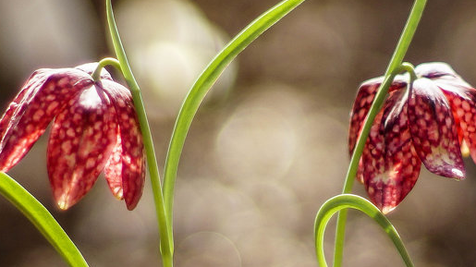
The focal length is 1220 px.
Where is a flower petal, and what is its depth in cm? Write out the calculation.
Position in the image: (80, 145)
Edges: (61, 208), (103, 81)
Span in pixels = √((103 − 61)² + (208 − 81)²) = 134 px
Actual span ≈ 3.4 cm
Distance = focal length × actual span / span in pixels = 1220 × 3.4 / 134 = 31.0 cm
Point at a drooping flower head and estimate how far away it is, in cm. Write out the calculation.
Position in the image: (76, 133)
Edges: (11, 102), (144, 169)
Span in pixels = √((144 − 11)² + (169 − 102)²) = 149 px
Actual span ≈ 3.9 cm
Distance = focal length × actual span / span in pixels = 1220 × 3.9 / 149 = 31.9 cm
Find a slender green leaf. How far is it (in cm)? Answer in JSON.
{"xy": [14, 198], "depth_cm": 31.9}
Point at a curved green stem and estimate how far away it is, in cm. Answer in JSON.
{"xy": [345, 189], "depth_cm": 32.9}
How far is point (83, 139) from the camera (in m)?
0.32
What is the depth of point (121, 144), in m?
0.32
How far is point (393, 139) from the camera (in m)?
0.34
